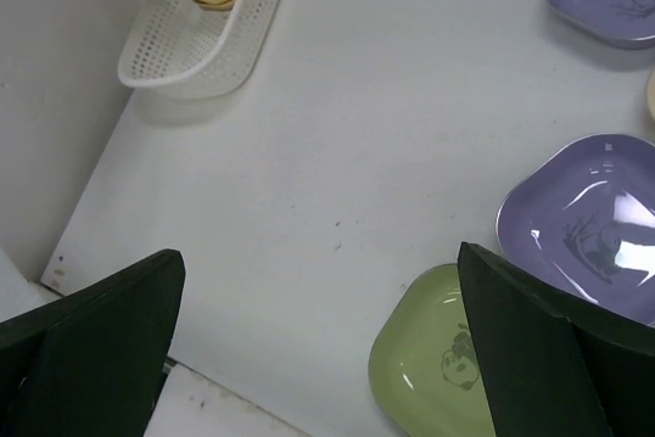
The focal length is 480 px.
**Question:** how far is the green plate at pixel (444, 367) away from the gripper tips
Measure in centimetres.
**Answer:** 30.3

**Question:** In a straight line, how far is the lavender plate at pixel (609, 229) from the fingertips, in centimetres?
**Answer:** 32.8

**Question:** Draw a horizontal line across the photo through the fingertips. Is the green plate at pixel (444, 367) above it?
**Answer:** no

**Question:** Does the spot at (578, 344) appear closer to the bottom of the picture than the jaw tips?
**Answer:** yes

